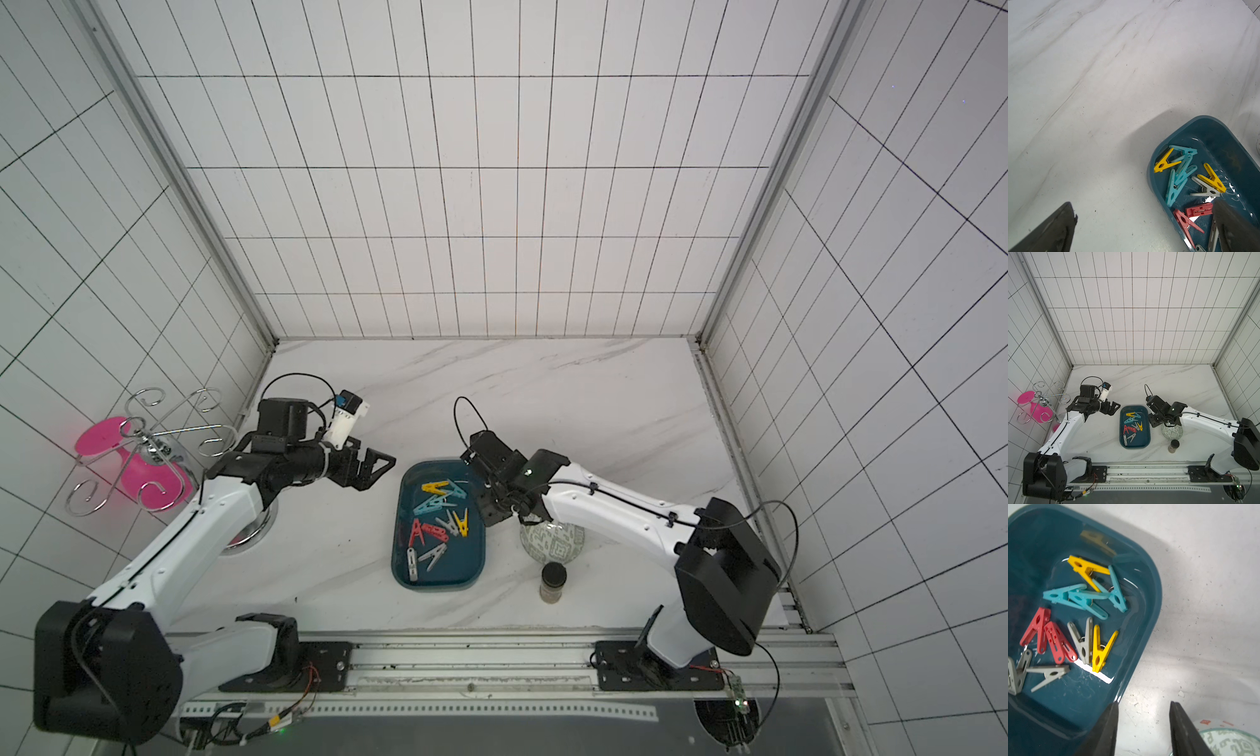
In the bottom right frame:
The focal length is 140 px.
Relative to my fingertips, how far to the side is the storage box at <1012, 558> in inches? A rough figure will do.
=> That's 5 inches to the left.
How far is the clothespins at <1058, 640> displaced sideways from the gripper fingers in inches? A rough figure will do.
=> Around 4 inches to the left.
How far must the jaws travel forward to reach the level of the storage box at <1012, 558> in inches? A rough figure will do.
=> About 4 inches.
